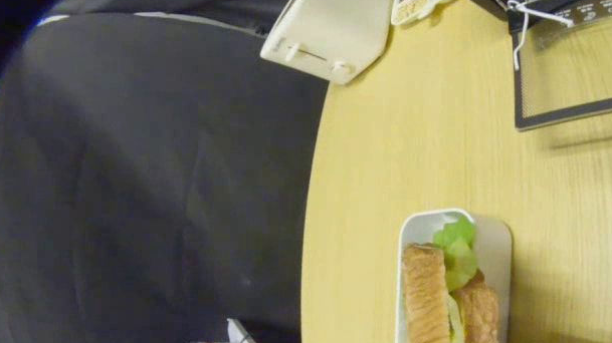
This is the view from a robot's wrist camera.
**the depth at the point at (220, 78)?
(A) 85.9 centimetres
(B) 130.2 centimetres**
A

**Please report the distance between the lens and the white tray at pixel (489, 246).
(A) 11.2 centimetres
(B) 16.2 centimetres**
B

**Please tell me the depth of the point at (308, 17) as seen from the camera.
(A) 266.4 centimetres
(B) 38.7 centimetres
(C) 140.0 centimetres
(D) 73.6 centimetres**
B

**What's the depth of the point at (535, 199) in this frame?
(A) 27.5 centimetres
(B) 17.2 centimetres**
B

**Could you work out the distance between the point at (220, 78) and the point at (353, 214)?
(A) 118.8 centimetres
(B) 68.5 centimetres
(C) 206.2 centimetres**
B

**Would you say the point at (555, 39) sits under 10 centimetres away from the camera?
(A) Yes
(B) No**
B

